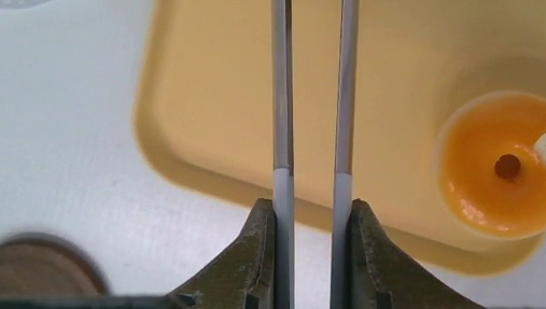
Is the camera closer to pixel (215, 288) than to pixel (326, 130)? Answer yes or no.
Yes.
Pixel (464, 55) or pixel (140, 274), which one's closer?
Pixel (464, 55) is nearer.
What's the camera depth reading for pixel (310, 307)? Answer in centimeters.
I'd estimate 26.8 centimetres.
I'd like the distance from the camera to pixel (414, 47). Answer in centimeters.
About 22.3 centimetres from the camera.
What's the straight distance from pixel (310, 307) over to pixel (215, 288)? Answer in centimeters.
Somewhere around 20.1 centimetres.
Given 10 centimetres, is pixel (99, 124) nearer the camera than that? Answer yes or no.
No.
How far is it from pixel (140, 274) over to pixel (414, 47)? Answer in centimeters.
Around 20.2 centimetres, point to point.
